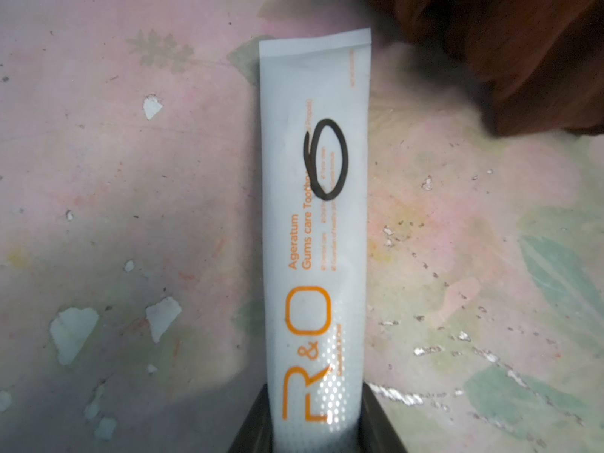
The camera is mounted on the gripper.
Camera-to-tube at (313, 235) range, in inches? 3.5
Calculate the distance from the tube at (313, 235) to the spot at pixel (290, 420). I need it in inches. 2.1
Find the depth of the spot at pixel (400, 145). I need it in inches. 4.7
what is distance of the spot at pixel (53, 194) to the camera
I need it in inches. 4.7
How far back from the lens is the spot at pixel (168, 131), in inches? 5.0
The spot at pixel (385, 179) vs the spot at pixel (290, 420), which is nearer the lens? spot at pixel (290, 420)
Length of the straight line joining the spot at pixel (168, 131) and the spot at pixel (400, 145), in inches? 4.3
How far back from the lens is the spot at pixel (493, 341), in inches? 3.8
